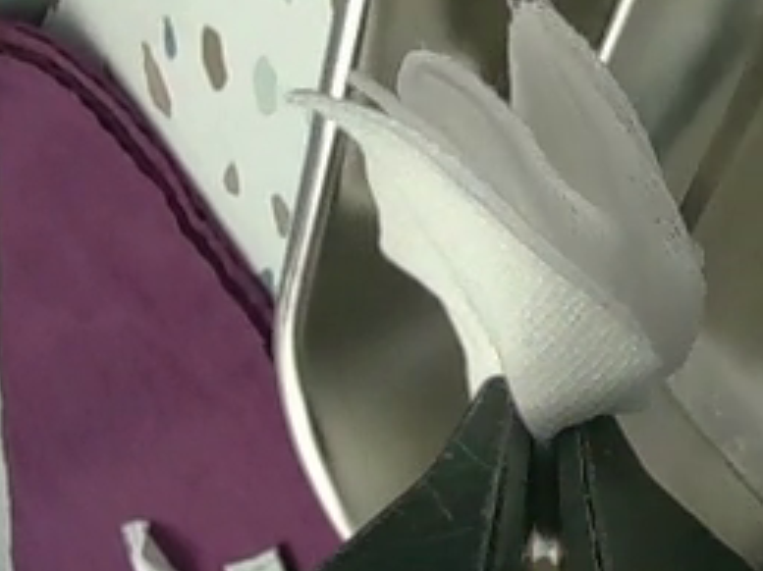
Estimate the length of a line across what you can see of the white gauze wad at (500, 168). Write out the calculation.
Physical size ≈ 3.3 cm
Edges: (381, 236), (627, 97)
Apparent size = √((627 - 381)² + (236 - 97)²) = 283 px
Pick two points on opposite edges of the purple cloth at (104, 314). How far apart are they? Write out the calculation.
Physical size ≈ 18.5 cm
Edges: (18, 17), (177, 566)
Apparent size = √((177 - 18)² + (566 - 17)²) = 572 px
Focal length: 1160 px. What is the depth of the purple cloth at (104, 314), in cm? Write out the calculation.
Distance = focal length × physical size / apparent size = 1160 × 18.5 / 572 = 37.5 cm
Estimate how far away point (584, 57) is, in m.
0.131
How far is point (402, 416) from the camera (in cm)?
19.3
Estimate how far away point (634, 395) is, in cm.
12.6
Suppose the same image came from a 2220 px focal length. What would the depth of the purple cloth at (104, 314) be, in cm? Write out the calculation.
Distance = focal length × physical size / apparent size = 2220 × 18.5 / 572 = 71.8 cm
